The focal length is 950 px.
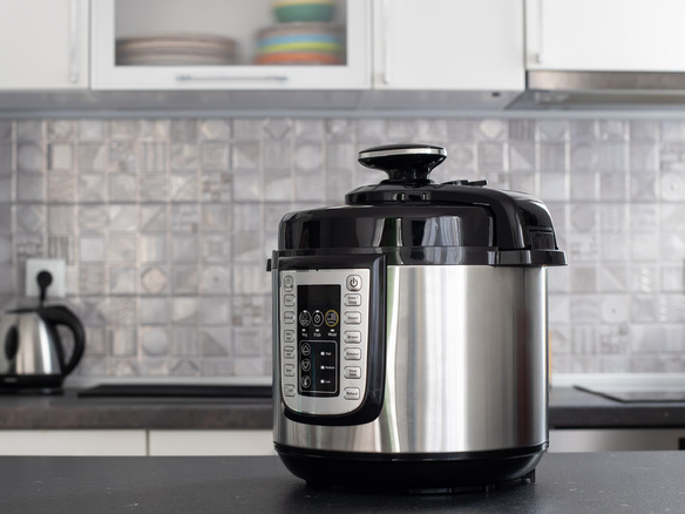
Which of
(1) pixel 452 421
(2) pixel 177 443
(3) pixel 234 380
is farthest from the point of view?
(3) pixel 234 380

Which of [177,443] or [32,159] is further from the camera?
[32,159]

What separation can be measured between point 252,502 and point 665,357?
1.93m

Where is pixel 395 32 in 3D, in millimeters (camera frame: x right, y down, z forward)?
(120, -506, 2149)

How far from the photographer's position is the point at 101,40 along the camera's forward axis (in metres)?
2.17

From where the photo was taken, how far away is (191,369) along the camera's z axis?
2.47 meters

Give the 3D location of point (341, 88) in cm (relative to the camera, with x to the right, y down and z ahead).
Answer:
(0, -38, 216)

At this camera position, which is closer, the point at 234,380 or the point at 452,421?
the point at 452,421

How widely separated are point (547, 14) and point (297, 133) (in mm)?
707

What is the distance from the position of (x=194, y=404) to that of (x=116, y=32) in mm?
861

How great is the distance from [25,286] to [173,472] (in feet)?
5.47

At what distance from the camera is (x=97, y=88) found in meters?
2.16

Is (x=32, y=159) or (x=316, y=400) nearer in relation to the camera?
(x=316, y=400)

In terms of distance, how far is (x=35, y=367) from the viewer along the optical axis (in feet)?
7.25

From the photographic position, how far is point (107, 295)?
248 centimetres

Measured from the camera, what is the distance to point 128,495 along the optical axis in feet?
2.71

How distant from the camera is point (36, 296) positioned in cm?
246

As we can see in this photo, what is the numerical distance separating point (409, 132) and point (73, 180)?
0.88 metres

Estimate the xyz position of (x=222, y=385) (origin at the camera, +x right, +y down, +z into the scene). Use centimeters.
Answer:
(-29, 31, 230)

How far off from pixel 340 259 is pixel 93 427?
4.31 ft

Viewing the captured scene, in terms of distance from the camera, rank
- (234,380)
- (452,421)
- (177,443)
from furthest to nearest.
(234,380) → (177,443) → (452,421)

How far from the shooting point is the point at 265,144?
8.14 feet

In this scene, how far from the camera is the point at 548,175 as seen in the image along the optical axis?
250 cm
